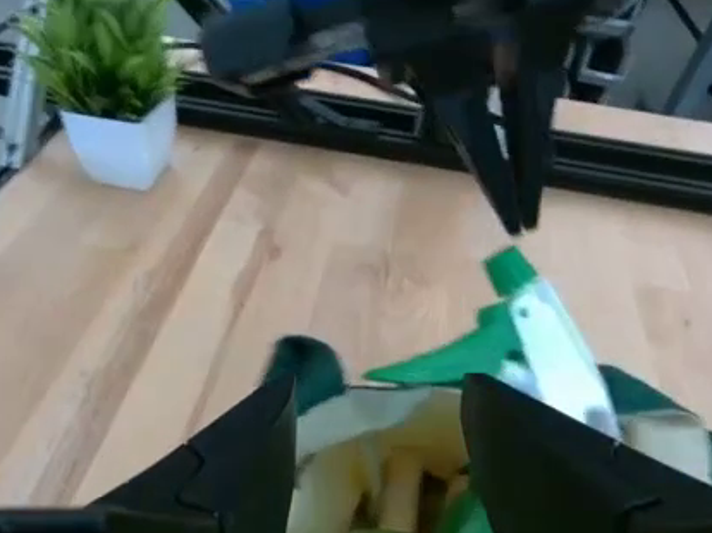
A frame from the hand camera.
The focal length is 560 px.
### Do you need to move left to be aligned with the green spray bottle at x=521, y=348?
no

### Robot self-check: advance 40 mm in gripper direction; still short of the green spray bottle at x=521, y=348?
yes

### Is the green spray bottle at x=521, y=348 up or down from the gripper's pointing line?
down

